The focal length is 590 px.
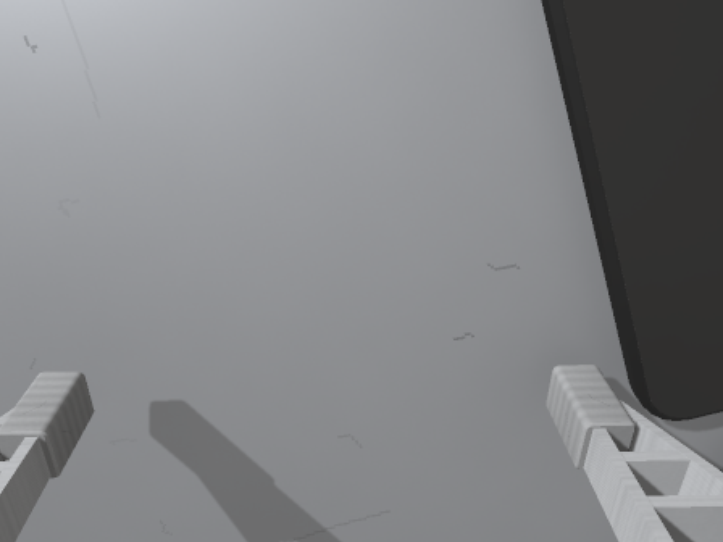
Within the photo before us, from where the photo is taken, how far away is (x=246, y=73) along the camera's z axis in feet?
0.396

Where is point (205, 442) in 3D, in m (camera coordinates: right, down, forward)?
(-0.041, 0.045, 0.153)

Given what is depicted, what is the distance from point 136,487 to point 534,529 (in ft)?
0.357

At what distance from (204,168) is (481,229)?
0.203ft

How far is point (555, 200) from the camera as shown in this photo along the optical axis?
127 mm

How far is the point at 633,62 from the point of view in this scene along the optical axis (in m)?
0.109

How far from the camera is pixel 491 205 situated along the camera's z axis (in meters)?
0.128

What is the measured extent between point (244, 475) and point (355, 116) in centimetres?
9.8

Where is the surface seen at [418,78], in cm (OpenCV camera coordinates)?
(1.2, -3.9, 12.0)

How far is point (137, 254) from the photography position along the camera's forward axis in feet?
0.445

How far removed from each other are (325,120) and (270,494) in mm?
100

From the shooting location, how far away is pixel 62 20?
0.119 metres

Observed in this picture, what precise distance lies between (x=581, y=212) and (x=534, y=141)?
0.062 feet

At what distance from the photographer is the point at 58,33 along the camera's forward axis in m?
0.120

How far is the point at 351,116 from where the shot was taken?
123 mm

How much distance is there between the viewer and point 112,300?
0.140 m

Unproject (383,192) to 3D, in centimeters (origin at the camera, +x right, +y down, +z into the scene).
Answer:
(0.5, -1.7, 12.8)
